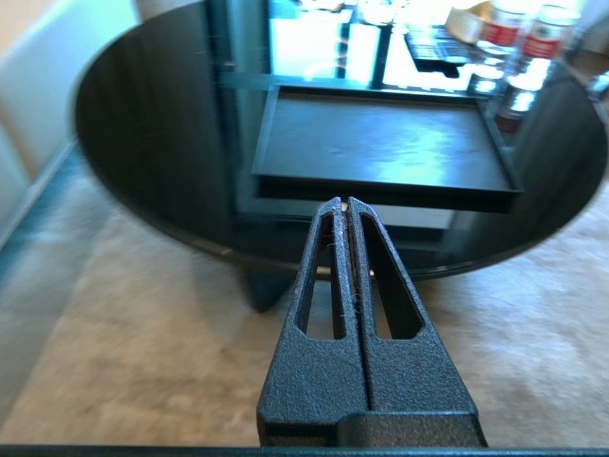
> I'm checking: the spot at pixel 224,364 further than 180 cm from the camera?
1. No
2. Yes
1
